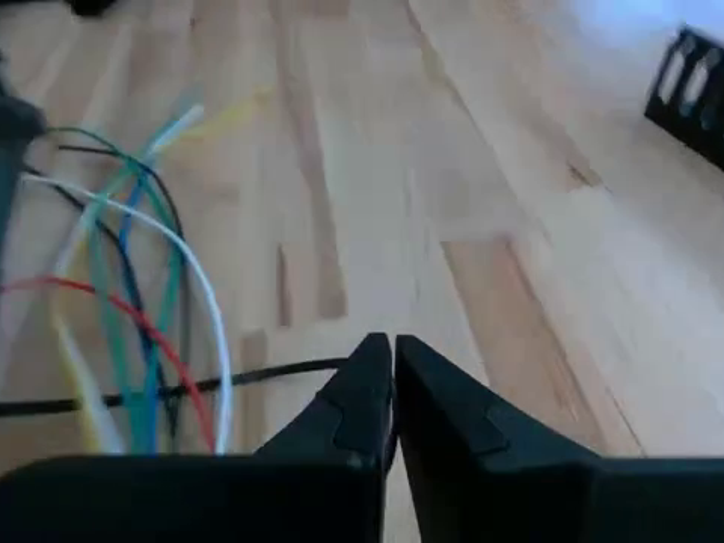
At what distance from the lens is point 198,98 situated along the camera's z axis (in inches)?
12.00

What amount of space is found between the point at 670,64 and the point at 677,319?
144 millimetres

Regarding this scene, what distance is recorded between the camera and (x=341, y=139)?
26.8 cm

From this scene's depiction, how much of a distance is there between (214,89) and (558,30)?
0.237 m

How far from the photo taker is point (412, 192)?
0.236 m

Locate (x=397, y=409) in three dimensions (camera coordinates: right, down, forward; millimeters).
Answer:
(7, 26, 91)

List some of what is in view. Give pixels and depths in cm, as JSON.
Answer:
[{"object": "thin black strip", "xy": [275, 371], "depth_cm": 17.6}]

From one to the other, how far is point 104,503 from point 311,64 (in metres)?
0.332

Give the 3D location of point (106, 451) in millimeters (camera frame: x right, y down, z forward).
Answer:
(-85, 60, 159)

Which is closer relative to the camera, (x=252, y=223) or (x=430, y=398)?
(x=430, y=398)

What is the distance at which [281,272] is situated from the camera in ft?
0.678

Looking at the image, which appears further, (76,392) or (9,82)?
(9,82)

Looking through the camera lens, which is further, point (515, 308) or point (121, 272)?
point (121, 272)

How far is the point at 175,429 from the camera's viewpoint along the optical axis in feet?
0.535

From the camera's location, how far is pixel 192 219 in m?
0.232

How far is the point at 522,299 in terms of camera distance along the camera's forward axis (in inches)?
7.55

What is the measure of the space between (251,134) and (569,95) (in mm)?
185

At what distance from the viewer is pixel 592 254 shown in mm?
205
